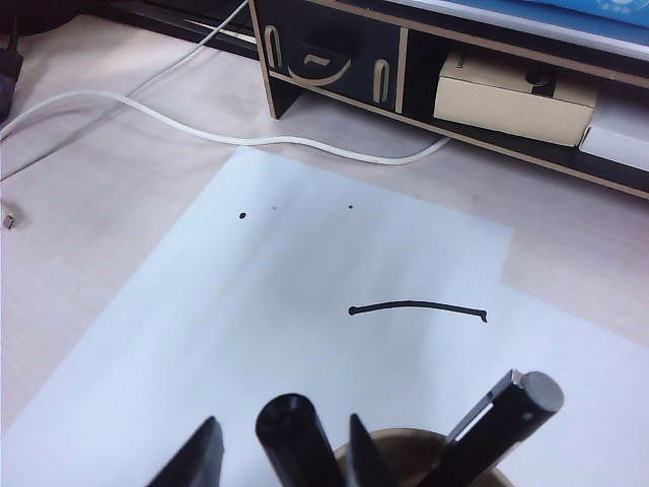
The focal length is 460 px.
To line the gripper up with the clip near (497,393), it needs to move 5.1 centimetres to the right.
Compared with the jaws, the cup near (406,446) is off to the right.
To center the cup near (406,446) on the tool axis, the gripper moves 3.3 centimetres to the right and 5.3 centimetres down.
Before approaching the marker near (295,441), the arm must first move 0.1 centimetres to the right and 1.6 centimetres down.
